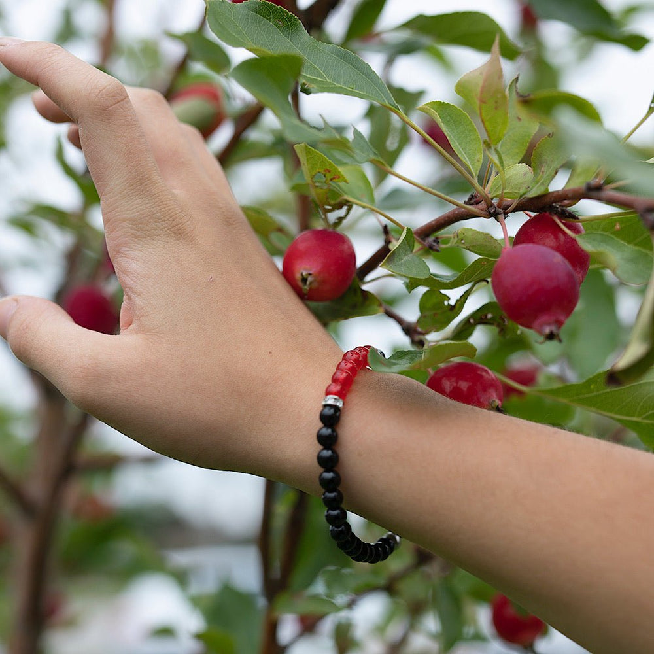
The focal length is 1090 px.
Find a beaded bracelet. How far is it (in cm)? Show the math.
Location: (331, 463)
Opposite edges: (343, 355), (353, 559)
Size in the image = sqrt((353 - 343)^2 + (559 - 355)^2) = 204 px
True size ≈ 6.9 cm
Distance from the camera = focal length * true size / size in the image = 1090 * 6.9 / 204 = 36.9 cm
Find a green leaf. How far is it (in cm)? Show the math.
Location: (464, 31)
Opposite edges: (403, 23), (518, 48)
Size in the image = sqrt((518 - 403)^2 + (48 - 23)^2) = 118 px
True size ≈ 5.6 cm
Distance from the camera = focal length * true size / size in the image = 1090 * 5.6 / 118 = 51.7 cm
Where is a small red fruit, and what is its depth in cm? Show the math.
Location: (535, 288)
Opposite edges: (506, 248), (562, 325)
Size in the image = sqrt((562 - 506)^2 + (325 - 248)^2) = 95 px
True size ≈ 3.0 cm
Distance from the camera = focal length * true size / size in the image = 1090 * 3.0 / 95 = 34.4 cm
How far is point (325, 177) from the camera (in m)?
0.399
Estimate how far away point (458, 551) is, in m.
0.350
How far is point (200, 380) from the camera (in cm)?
37.2
